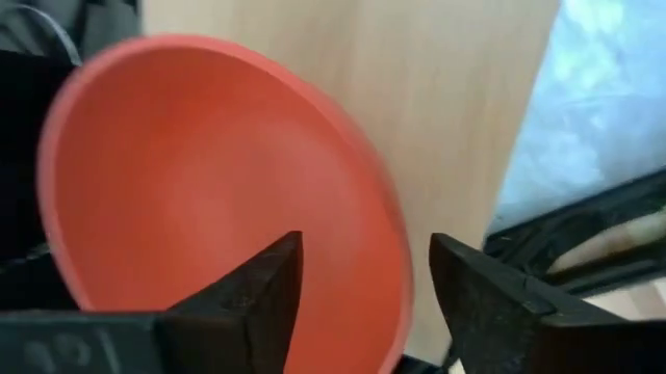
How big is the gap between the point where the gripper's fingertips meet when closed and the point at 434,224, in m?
0.064

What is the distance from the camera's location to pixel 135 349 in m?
0.034

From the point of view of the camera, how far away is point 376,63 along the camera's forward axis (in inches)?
5.79

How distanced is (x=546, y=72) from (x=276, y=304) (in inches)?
11.03

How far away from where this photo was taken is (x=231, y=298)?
64 millimetres

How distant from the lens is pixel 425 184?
0.513ft

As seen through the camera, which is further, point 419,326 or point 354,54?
point 419,326

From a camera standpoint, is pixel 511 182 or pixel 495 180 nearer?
pixel 495 180

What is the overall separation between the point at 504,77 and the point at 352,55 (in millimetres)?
65

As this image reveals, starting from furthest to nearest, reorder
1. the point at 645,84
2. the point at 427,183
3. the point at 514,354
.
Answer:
the point at 645,84 → the point at 427,183 → the point at 514,354

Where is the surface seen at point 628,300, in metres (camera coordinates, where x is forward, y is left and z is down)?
(0.271, -0.239, 0.091)

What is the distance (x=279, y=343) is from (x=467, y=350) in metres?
0.047

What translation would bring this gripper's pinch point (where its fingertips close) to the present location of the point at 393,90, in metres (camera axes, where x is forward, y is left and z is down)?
(0.039, -0.015, -0.062)

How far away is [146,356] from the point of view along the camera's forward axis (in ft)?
0.114

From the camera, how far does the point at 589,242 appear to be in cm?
27.0

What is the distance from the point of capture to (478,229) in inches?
6.13

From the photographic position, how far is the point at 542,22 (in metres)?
0.126

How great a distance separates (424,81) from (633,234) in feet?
0.790

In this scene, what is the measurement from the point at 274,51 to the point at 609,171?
0.272 meters

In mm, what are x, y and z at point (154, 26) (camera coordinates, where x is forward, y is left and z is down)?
(180, 98, -88)

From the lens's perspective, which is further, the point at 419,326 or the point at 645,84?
the point at 645,84

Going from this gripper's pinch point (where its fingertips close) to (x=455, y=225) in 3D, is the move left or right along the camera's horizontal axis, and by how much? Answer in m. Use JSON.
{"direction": "right", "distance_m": 0.046}

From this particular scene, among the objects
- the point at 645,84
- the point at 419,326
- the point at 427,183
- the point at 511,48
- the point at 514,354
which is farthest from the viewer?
the point at 645,84

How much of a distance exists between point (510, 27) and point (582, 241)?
0.197 meters

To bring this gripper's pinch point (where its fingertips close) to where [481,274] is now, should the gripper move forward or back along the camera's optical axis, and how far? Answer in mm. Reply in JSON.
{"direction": "back", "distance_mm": 34}

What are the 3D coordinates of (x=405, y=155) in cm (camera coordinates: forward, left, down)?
(15.6, -3.2, -1.6)

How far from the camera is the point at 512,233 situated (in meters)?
0.286
